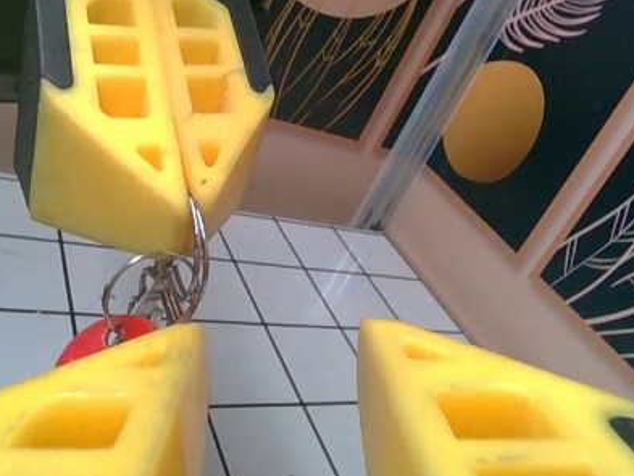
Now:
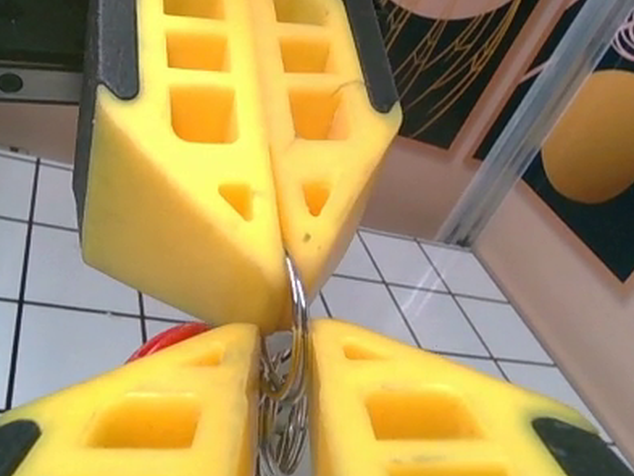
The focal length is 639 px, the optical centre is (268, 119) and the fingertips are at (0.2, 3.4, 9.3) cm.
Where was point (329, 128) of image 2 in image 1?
[220, 105]
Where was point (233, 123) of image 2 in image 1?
[145, 103]
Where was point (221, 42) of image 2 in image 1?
[134, 43]
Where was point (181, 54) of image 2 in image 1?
[103, 52]
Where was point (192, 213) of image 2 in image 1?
[118, 168]
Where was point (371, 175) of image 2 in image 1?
[251, 138]
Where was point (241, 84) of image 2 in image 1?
[150, 74]
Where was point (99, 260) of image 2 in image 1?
[45, 215]
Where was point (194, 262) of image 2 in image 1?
[119, 206]
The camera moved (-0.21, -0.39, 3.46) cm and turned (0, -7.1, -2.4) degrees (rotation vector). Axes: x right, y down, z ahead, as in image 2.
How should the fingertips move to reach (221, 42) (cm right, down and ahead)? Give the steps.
Match in image 1: (134, 43)
Lens distortion: small
Without the rotation = (134, 43) rotated by (0, 7.1, 2.4) degrees = (218, 41)
Shift in x = 218 − 221 = -3 px, too small to triangulate
Depth by eye ≈ 10.7 cm
Right of the camera = (x − centre x) × depth ÷ focal length = (221 − 268) × 10.7 ÷ 639 = -0.8 cm
Down from the camera = (y − centre y) × depth ÷ focal length = (42 − 119) × 10.7 ÷ 639 = -1.3 cm
Offset = (right, down, depth) − fingertips = (-0.8, -1.3, 10.7) − (0.2, 3.4, 9.3) = (-1.0, -4.7, 1.4) cm
Would closing now pinch that exact spot? no
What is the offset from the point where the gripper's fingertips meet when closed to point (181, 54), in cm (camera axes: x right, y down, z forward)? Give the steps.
Match in image 1: (103, 52)
Lens distortion: small
Without the rotation = (103, 52) rotated by (0, 7.1, 2.4) degrees = (188, 49)
Shift in x = 188 − 181 = 7 px, too small to triangulate
Depth by eye ≈ 10.6 cm
Right of the camera = (x − centre x) × depth ÷ focal length = (181 − 268) × 10.6 ÷ 639 = -1.4 cm
Down from the camera = (y − centre y) × depth ÷ focal length = (54 − 119) × 10.6 ÷ 639 = -1.1 cm
Offset = (right, down, depth) − fingertips = (-1.4, -1.1, 10.6) − (0.2, 3.4, 9.3) = (-1.6, -4.5, 1.3) cm
Would closing now pinch that exact spot? no
